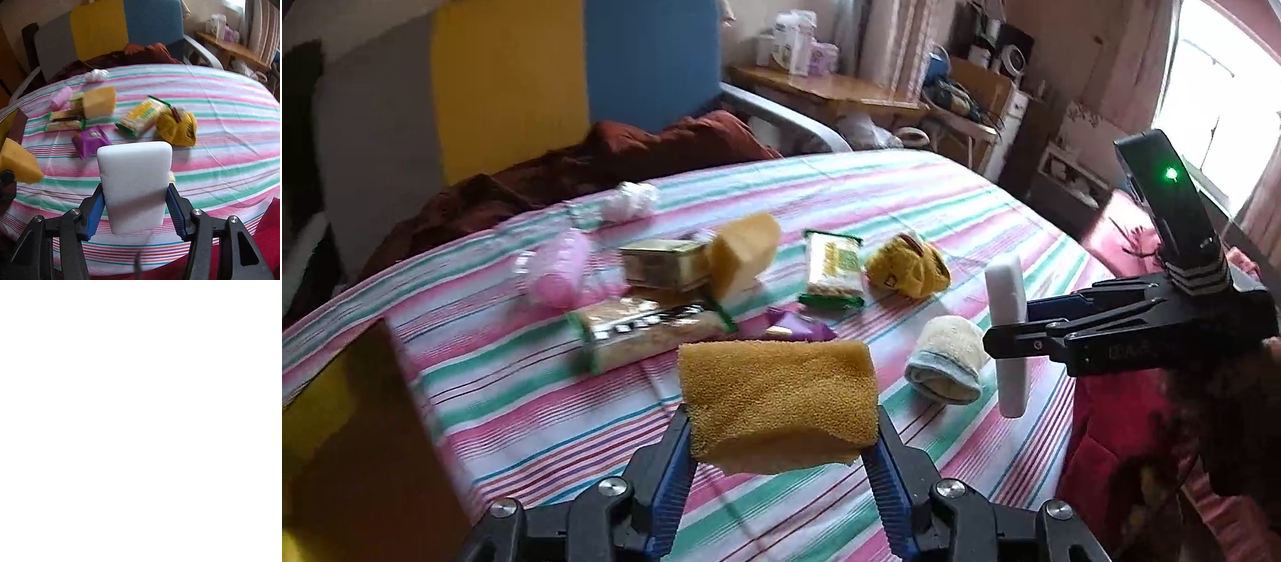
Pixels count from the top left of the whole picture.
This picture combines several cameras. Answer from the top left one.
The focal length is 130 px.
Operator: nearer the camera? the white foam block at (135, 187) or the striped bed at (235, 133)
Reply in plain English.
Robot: The white foam block is closer to the camera.
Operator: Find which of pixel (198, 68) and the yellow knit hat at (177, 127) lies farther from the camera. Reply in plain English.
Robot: Looks like pixel (198, 68).
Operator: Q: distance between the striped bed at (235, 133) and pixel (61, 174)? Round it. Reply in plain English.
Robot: It comes to 0.36 m.
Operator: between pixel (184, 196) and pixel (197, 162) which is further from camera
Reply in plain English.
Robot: Pixel (197, 162) is farther.
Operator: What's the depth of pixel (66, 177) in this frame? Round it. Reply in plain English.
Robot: Close to 0.20 m.
